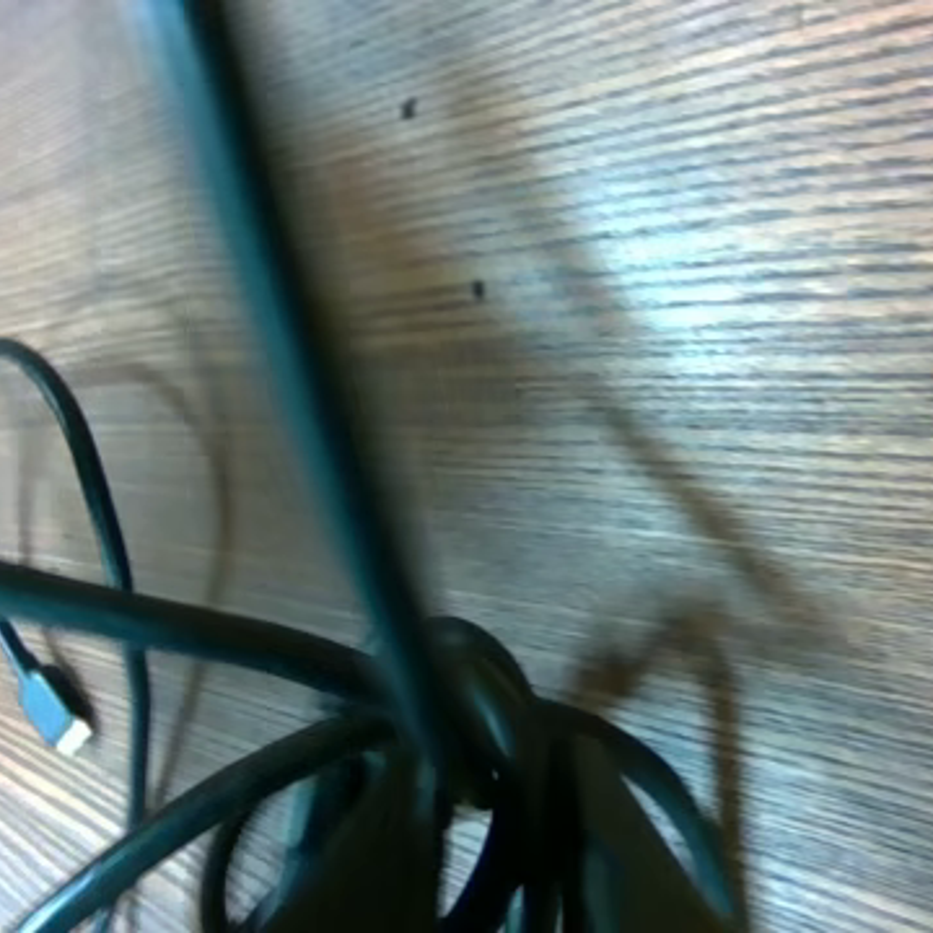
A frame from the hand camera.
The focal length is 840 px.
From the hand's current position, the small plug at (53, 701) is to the left.
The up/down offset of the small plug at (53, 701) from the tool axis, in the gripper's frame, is 0.10 m down.
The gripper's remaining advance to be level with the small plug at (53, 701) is 0.13 m.
